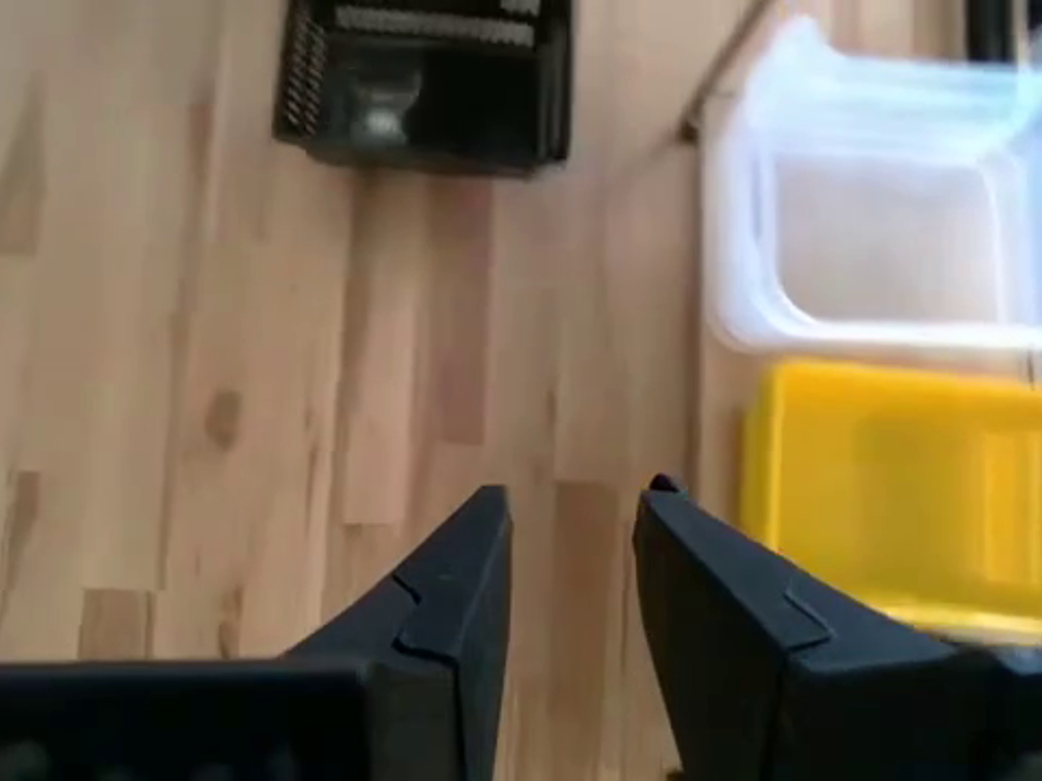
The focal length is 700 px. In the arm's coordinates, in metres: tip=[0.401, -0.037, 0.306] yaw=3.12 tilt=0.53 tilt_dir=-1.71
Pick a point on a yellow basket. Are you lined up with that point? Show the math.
Yellow basket: at (919, 467)
Going straight down, the gripper lands at: (491, 511)
Gap right in the image ≈ 0.247 m
Gap up in the image ≈ 0.025 m
Image right, in the arm's axes = (cos(yaw), sin(yaw)) = (cos(3.12), sin(3.12)) = (-1.000, 0.022)
Image up, in the arm's axes = (-sin(yaw), cos(yaw)) = (-0.022, -1.000)
Move = gap right · image right + gap up · image up = 0.247 · (-1.000, 0.022) + 0.025 · (-0.022, -1.000) = (-0.248, -0.020) m
Goal = tip + move = (0.401, -0.037) + (-0.248, -0.020) = (0.153, -0.057) m
Distance to move = √((-0.248)² + (-0.020)²) = 0.249 m
Lined up (within 0.02 m)? 0.249 ≥ 0.02, so no
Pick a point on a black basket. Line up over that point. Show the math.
Black basket: at (422, 85)
Going straight down, the gripper lands at: (491, 511)
Gap right in the image ≈ -0.044 m
Gap up in the image ≈ 0.253 m
Image right, in the arm's axes = (cos(yaw), sin(yaw)) = (cos(3.12), sin(3.12)) = (-1.000, 0.022)
Image up, in the arm's axes = (-sin(yaw), cos(yaw)) = (-0.022, -1.000)
Move = gap right · image right + gap up · image up = -0.044 · (-1.000, 0.022) + 0.253 · (-0.022, -1.000) = (0.038, -0.254) m
Goal = tip + move = (0.401, -0.037) + (0.038, -0.254) = (0.439, -0.291) m
Distance to move = √(0.038² + (-0.254)²) = 0.257 m
Lined up before moving (within 0.02 m)? 0.257 ≥ 0.02, so no
